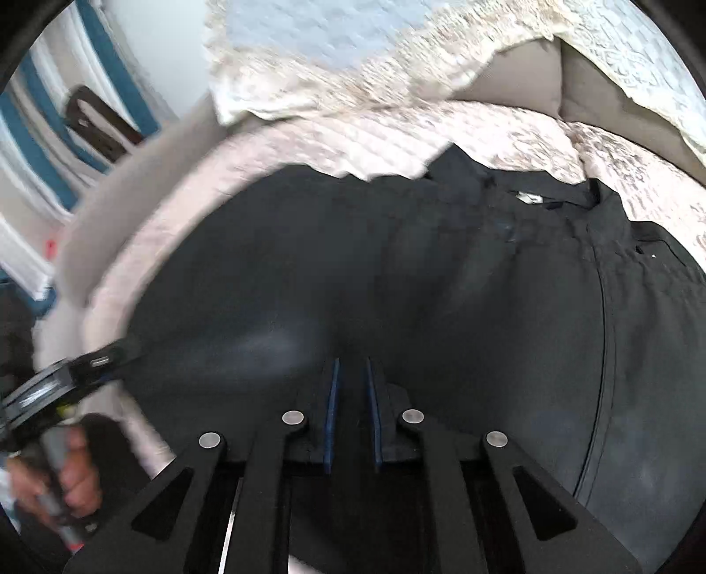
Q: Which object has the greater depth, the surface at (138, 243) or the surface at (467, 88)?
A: The surface at (138, 243)
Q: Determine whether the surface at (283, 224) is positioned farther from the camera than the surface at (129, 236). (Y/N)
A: N
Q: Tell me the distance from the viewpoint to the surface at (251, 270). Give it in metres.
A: 0.163 m
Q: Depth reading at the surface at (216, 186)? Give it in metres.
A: 0.345 m
